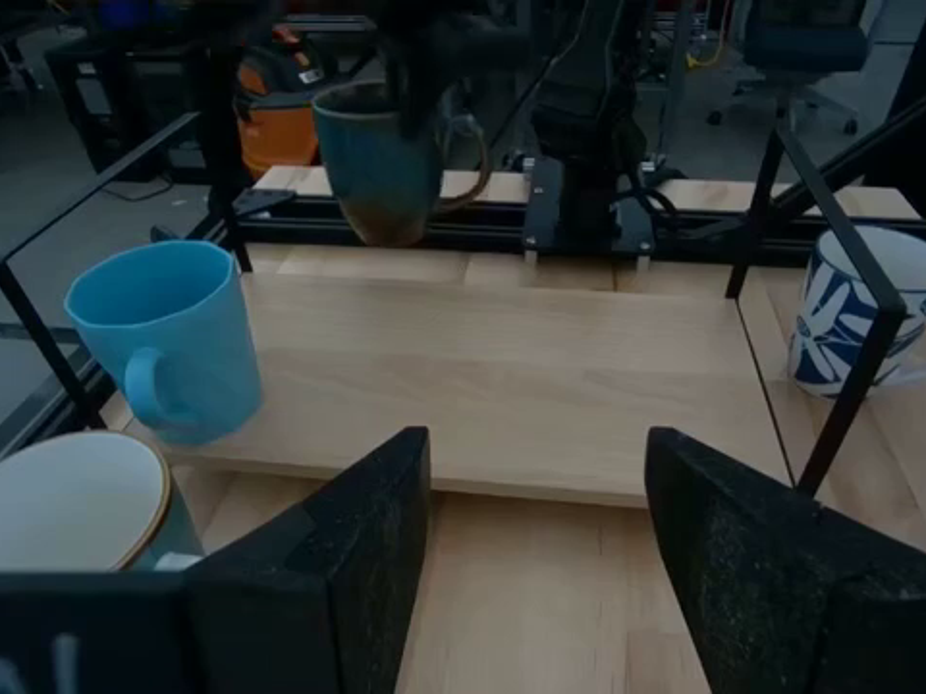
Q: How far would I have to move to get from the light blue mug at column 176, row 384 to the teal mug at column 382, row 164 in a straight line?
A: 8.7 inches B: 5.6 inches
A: A
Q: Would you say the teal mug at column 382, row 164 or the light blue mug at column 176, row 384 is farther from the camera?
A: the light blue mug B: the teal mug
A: B
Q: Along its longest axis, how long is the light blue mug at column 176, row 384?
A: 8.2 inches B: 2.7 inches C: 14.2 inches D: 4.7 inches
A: D
